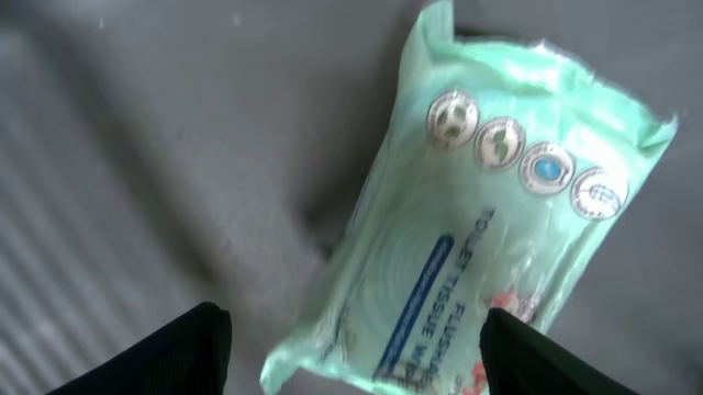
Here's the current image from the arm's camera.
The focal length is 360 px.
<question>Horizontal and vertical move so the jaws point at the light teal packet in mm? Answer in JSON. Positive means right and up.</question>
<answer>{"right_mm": 45, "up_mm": 43}</answer>
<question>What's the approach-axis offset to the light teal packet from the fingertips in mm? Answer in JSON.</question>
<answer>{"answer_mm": 18}</answer>
